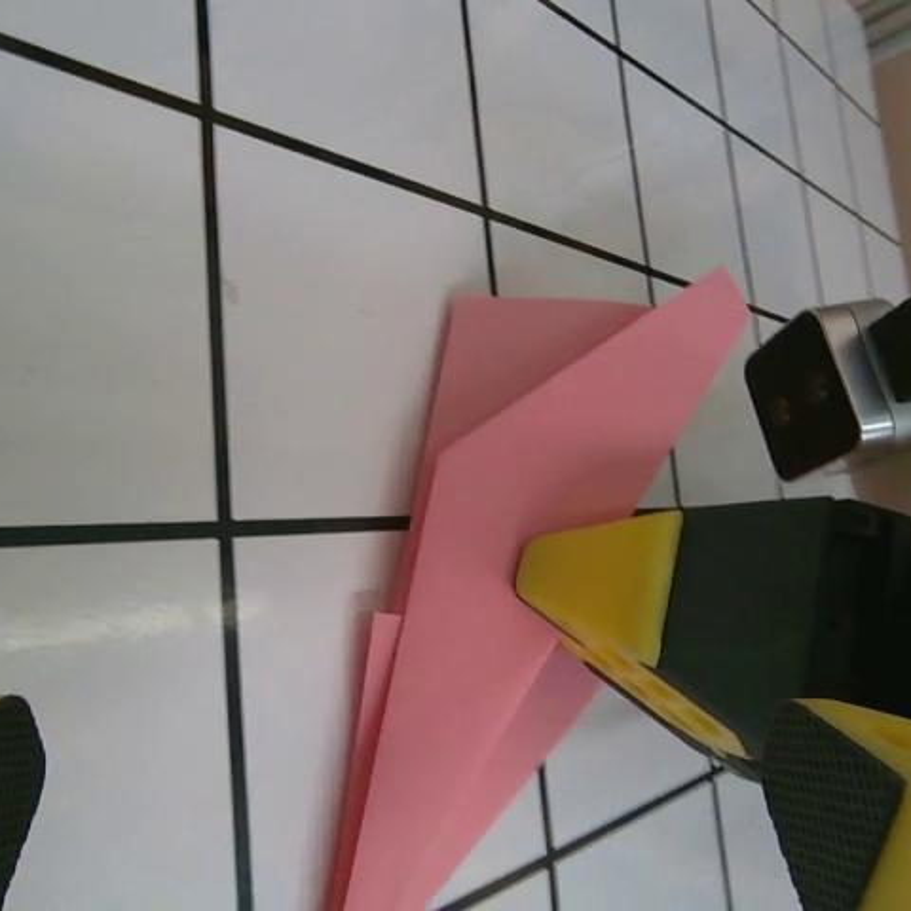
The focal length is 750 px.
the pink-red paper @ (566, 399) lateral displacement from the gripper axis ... right 0.046 meters
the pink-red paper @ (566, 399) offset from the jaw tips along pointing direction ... 0.124 meters
